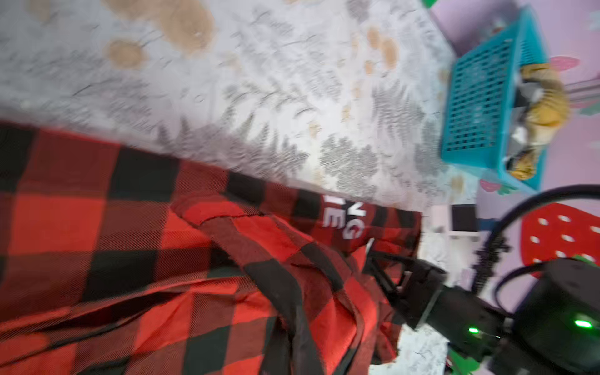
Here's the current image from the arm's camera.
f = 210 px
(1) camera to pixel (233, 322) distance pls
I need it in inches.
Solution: 8.0 in
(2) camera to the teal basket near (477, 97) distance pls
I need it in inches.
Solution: 14.6 in
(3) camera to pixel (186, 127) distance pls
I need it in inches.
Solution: 7.1 in
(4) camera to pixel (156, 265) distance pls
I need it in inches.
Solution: 6.6 in
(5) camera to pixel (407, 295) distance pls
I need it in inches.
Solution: 9.5 in
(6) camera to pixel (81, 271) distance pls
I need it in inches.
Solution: 5.6 in
